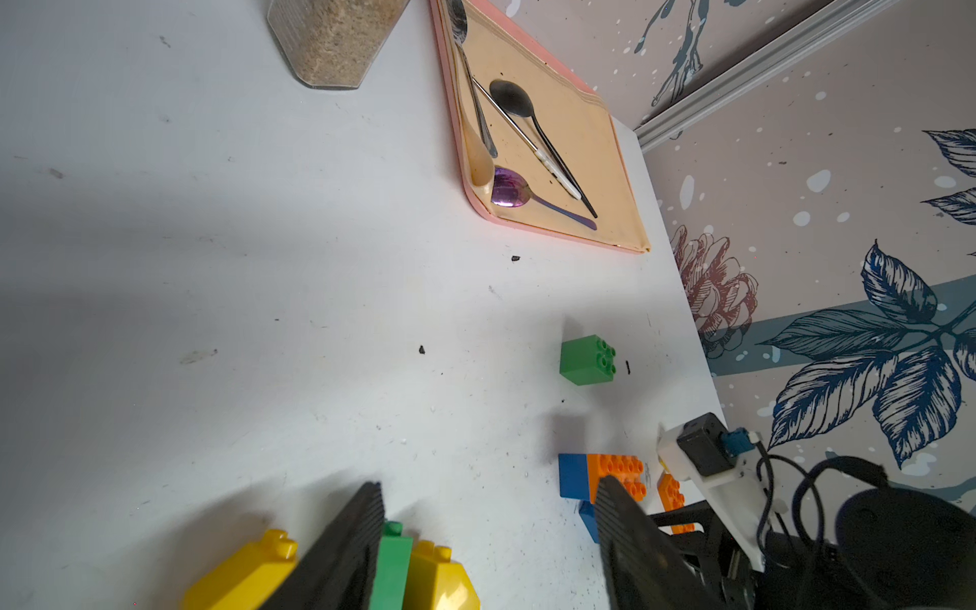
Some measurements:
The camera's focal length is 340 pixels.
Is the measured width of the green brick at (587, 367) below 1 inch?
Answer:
no
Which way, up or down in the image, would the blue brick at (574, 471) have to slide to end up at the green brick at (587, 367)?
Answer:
up
